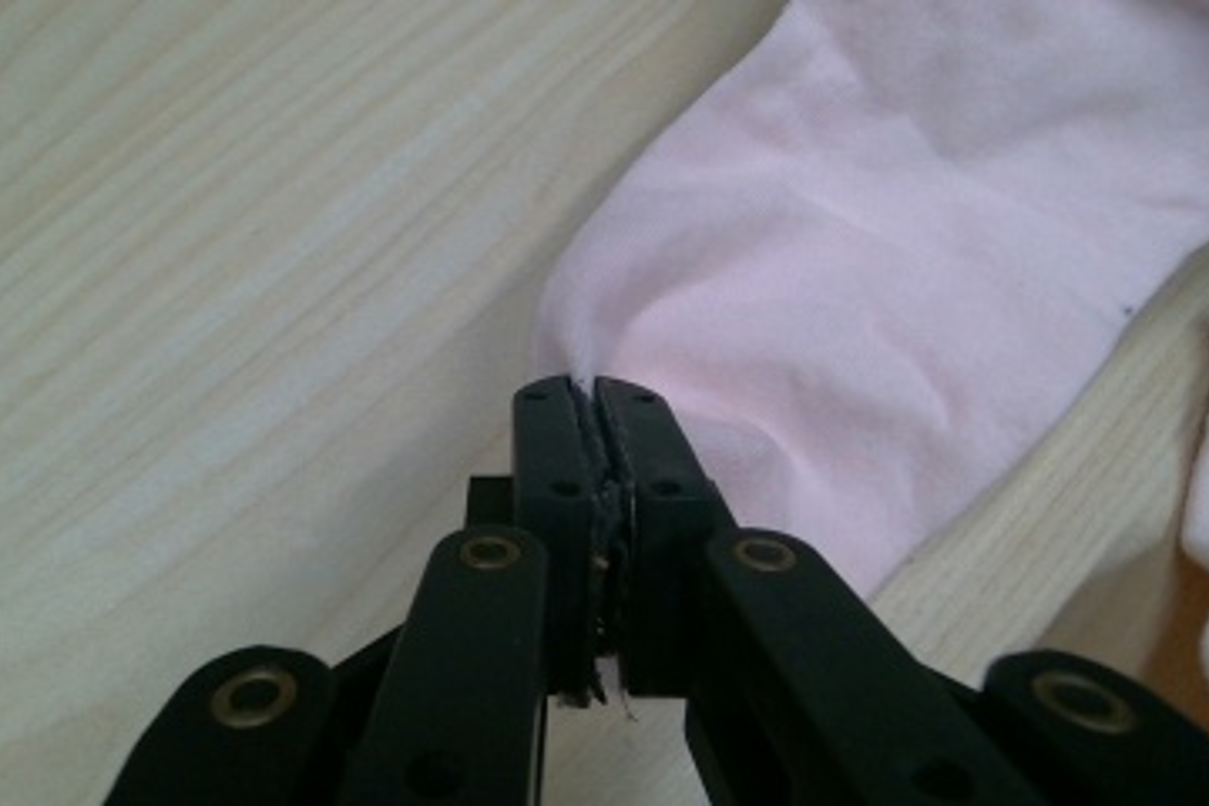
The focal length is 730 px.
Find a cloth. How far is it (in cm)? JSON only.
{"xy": [868, 260], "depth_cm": 13.4}
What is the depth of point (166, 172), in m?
0.148
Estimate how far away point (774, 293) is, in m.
0.129
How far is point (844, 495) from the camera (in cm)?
11.9
